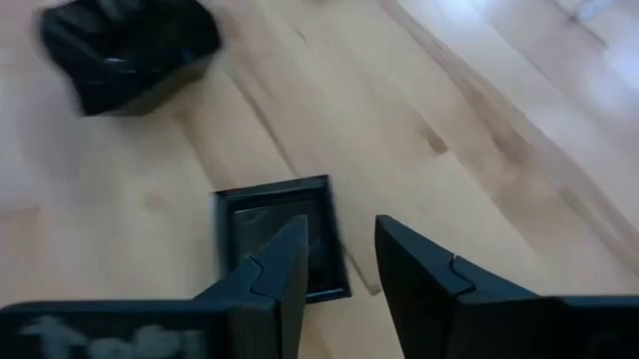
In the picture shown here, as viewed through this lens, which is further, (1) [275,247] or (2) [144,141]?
(2) [144,141]

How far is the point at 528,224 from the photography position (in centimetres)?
18.3

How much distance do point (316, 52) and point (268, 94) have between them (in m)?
0.045

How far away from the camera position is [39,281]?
0.171 m

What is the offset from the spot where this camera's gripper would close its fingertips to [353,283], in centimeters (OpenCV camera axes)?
(0.9, 3.8, 6.4)

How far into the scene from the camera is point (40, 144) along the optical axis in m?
0.197

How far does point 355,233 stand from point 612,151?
168 millimetres

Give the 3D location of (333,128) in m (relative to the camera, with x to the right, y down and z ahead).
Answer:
(0.010, -0.031, 0.202)

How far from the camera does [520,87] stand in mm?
213

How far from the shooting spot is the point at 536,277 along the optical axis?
0.571 feet

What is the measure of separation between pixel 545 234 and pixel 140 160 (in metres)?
0.239

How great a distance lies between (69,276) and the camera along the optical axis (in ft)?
0.565

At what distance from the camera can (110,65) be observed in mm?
174

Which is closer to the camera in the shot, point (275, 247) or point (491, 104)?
point (275, 247)

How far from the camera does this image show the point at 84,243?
17.8cm

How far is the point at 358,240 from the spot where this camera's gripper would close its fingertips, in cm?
7.4

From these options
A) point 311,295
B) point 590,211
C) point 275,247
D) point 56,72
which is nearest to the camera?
point 275,247

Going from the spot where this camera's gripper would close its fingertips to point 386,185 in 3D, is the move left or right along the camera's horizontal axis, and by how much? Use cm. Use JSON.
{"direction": "right", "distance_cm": 3.0}

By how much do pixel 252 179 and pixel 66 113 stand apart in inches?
5.08

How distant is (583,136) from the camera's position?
202 millimetres

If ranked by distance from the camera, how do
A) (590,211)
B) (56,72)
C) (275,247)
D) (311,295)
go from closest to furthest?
(275,247) → (311,295) → (590,211) → (56,72)

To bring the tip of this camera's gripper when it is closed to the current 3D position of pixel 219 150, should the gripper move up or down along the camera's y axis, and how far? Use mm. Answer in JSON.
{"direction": "up", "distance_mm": 36}

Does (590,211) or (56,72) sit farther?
(56,72)

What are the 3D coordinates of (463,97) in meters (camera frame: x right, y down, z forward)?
(0.095, -0.053, 0.211)

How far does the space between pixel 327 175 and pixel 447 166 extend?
0.244ft

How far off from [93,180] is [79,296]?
64 mm

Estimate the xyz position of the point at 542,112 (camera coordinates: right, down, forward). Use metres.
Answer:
(0.144, -0.042, 0.207)
